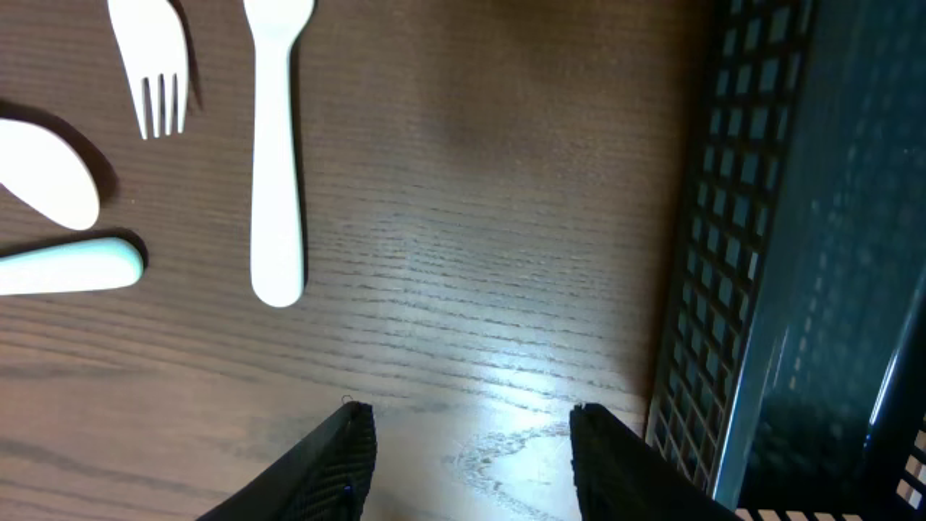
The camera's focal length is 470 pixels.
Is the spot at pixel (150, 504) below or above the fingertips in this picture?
below
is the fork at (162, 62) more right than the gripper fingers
no
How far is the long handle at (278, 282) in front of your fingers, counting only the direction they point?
10.4 cm
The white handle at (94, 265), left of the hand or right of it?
left
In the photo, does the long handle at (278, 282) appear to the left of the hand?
yes
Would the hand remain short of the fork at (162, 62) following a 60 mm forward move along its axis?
yes
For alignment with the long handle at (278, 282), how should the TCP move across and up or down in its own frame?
left 7.9 cm, down 2.4 cm
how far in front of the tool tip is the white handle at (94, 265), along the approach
10.6 cm
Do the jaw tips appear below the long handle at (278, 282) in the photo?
yes
